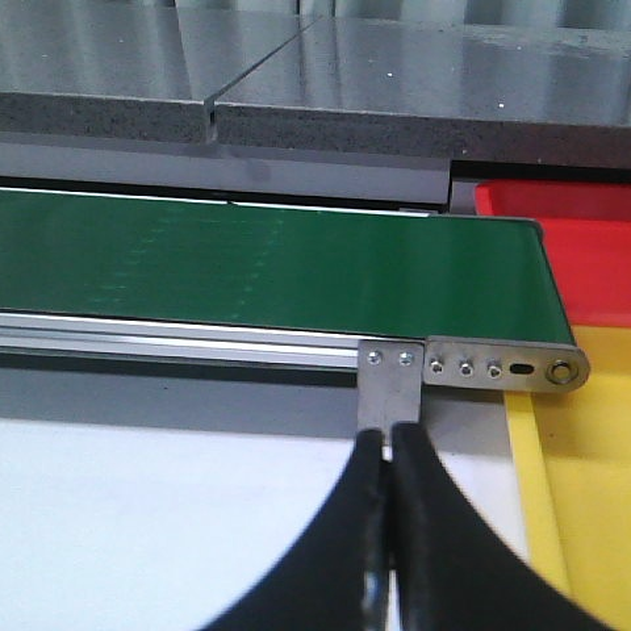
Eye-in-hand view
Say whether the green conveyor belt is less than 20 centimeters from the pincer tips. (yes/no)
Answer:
no
